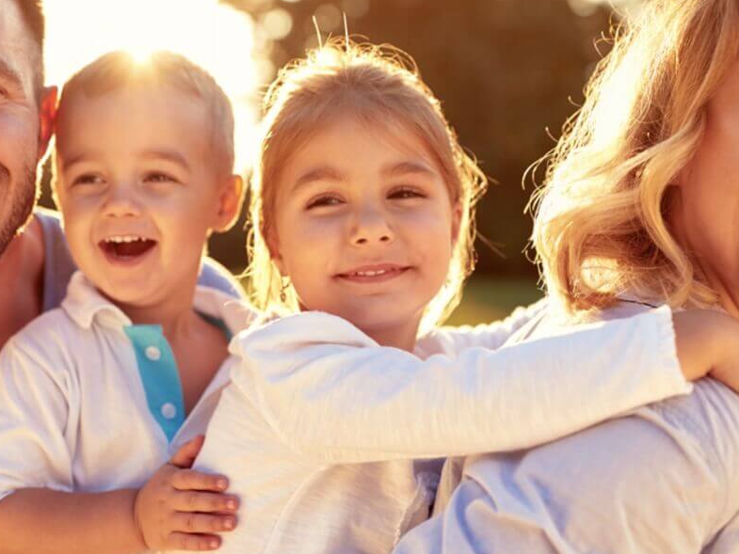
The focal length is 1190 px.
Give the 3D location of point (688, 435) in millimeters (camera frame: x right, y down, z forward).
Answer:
(514, 256, 1909)

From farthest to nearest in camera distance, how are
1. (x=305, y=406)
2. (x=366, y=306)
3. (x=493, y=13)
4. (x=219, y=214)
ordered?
(x=493, y=13) > (x=219, y=214) > (x=366, y=306) > (x=305, y=406)

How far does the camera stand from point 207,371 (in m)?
3.25

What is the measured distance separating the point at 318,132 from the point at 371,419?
0.84 m

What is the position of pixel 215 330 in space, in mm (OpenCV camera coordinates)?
(-441, 153, 3407)

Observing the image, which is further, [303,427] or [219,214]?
[219,214]

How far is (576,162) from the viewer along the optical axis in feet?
8.89

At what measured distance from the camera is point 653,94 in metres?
2.56

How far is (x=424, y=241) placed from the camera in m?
2.75

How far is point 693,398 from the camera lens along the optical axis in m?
1.99

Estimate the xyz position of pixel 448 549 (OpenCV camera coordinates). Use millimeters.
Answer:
(133, 461, 2003)

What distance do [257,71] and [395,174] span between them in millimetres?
23304

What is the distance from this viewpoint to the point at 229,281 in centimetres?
401

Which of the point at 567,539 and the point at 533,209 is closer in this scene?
the point at 567,539

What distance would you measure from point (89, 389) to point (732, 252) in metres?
1.53

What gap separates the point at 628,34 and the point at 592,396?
1.15 meters

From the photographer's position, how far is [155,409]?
9.66 feet

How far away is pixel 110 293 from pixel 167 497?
740mm

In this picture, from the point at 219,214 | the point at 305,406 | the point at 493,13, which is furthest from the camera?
the point at 493,13

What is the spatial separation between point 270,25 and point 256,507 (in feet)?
88.8

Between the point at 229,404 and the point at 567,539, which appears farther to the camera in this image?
the point at 229,404

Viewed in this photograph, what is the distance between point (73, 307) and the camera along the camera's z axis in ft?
9.94

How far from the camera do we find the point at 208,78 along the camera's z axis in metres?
3.26
